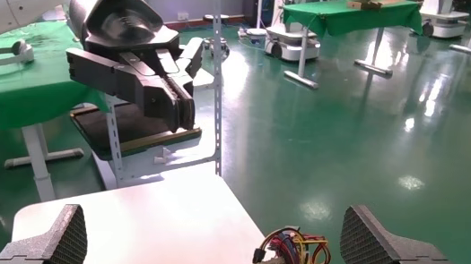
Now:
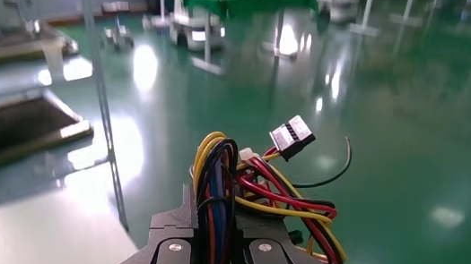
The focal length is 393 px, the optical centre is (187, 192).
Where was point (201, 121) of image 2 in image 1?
[289, 129]
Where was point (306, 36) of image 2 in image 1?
[403, 52]
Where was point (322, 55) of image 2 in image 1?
[419, 72]
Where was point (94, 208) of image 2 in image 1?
[220, 192]
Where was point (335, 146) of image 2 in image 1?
[422, 165]
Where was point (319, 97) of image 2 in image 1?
[412, 116]
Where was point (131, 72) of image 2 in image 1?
[224, 77]
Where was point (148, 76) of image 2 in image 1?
[239, 82]
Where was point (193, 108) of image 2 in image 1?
[284, 117]
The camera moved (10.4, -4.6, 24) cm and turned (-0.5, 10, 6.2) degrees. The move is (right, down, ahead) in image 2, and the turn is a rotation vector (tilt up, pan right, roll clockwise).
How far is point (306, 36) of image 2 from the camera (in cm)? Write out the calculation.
Same point in image 1: (403, 52)
Lens distortion: small
Corrected for the turn = (403, 52) rotated by (0.5, -10, -6.2) degrees = (306, 41)
Shift in y = 41 - 36 = 5 px, too small to triangulate
Depth by eye ≈ 439.4 cm
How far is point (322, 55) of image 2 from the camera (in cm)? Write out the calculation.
Same point in image 1: (419, 72)
Lens distortion: small
Corrected for the turn = (419, 72) rotated by (0.5, -10, -6.2) degrees = (322, 59)
Shift in y = 59 - 55 = 4 px, too small to triangulate
Depth by eye ≈ 381.5 cm
